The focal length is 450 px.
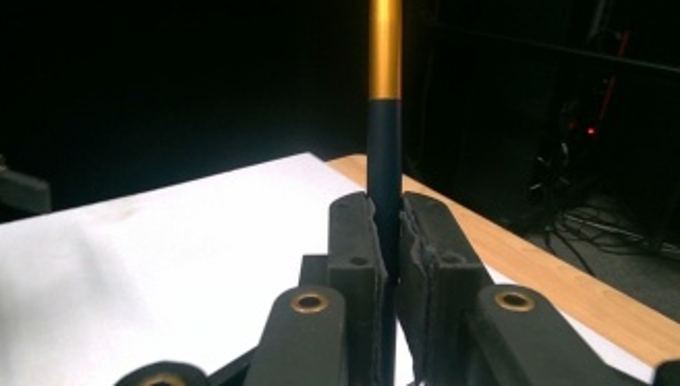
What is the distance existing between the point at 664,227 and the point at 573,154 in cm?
42.6

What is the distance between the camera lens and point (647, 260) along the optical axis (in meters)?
1.57

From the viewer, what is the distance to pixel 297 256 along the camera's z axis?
44.5 centimetres

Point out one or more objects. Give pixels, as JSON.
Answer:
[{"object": "pencil", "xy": [384, 162]}]

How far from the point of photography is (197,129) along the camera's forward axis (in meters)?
1.14

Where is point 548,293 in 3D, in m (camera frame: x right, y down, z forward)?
(0.200, 0.097, 0.426)

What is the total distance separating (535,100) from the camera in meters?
1.43

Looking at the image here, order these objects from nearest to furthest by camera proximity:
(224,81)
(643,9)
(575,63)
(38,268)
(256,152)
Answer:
(38,268) < (575,63) < (224,81) < (256,152) < (643,9)

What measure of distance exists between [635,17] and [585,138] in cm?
46.3

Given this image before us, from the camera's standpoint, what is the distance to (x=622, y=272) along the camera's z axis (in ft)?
4.94

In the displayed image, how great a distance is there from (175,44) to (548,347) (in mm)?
1126

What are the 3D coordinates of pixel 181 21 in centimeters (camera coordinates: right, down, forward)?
(-36.1, -39.0, 103.7)

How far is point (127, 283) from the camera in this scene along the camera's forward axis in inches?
15.83

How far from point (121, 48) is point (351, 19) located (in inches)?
25.14

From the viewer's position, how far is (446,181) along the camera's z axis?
169.3cm

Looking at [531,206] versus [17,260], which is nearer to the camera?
[17,260]

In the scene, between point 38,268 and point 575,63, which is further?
point 575,63

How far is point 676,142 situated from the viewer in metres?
1.43
